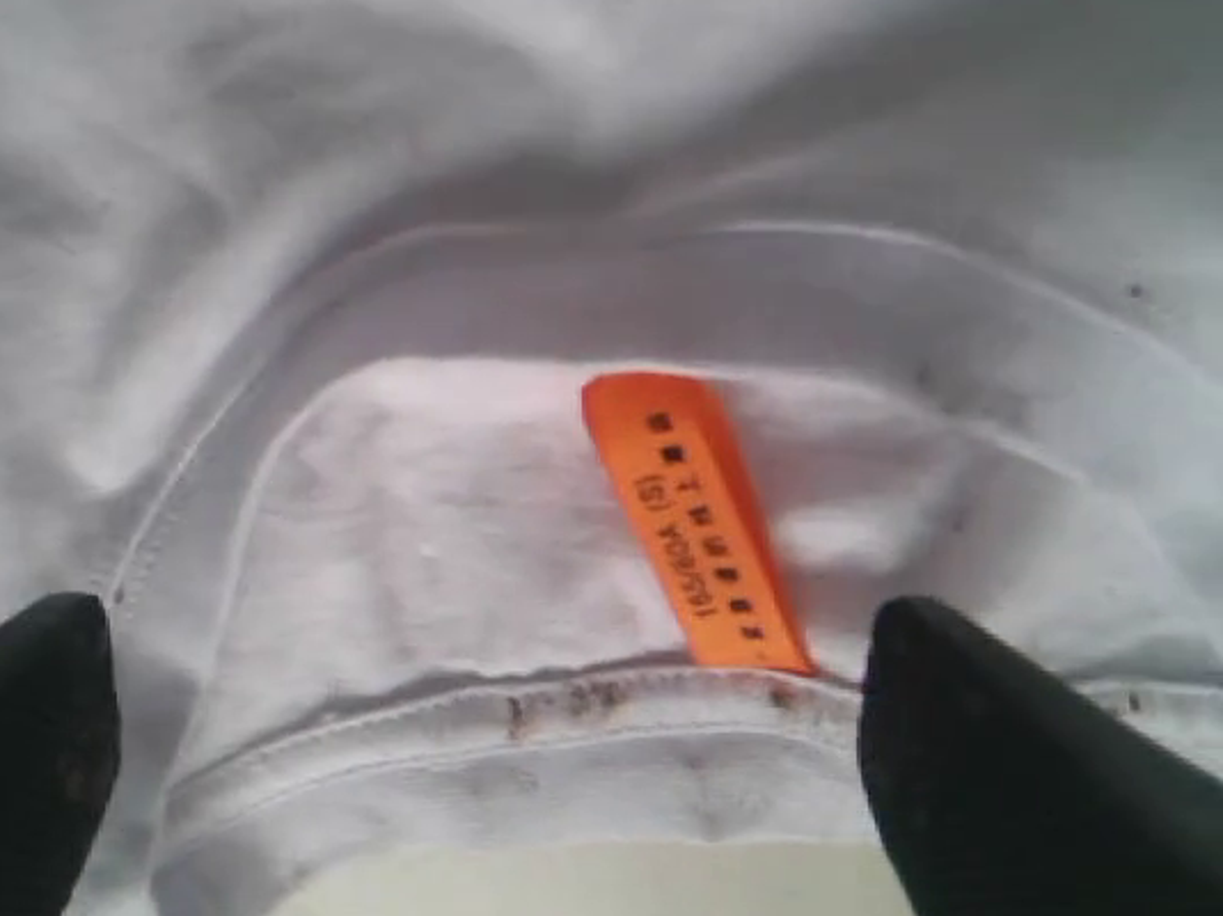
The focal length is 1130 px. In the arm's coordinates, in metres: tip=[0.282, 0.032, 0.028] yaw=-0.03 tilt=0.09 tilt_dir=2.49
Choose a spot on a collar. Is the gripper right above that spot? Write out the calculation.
Collar: at (445, 248)
Spot straight below the gripper: (513, 521)
Offset right in the picture: about -0.010 m
Offset up in the picture: about 0.039 m
Picture right, in the arm's axes = (cos(yaw), sin(yaw)) = (cos(-0.03), sin(-0.03)) = (1.000, -0.030)
Picture up, in the arm's axes = (-sin(yaw), cos(yaw)) = (0.030, 1.000)
Move = offset right * picture right + offset up * picture up = -0.010 * (1.000, -0.030) + 0.039 * (0.030, 1.000) = (-0.009, 0.039) m
Goal = tip + move = (0.282, 0.032) + (-0.009, 0.039) = (0.273, 0.071) m
Distance to move = sqrt((-0.009)^2 + 0.039^2) = 0.040 m
Lined up (within 0.02 m)? 0.040 >= 0.02, so no
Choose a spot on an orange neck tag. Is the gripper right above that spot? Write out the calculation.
Orange neck tag: at (692, 516)
Spot straight below the gripper: (513, 521)
Offset right in the picture: about 0.023 m
Offset up in the picture: about 0.006 m
Picture right, in the arm's axes = (cos(yaw), sin(yaw)) = (cos(-0.03), sin(-0.03)) = (1.000, -0.030)
Picture up, in the arm's axes = (-sin(yaw), cos(yaw)) = (0.030, 1.000)
Move = offset right * picture right + offset up * picture up = 0.023 * (1.000, -0.030) + 0.006 * (0.030, 1.000) = (0.023, 0.005) m
Goal = tip + move = (0.282, 0.032) + (0.023, 0.005) = (0.305, 0.037) m
Distance to move = sqrt(0.023^2 + 0.005^2) = 0.024 m
Lined up (within 0.02 m)? 0.024 >= 0.02, so no
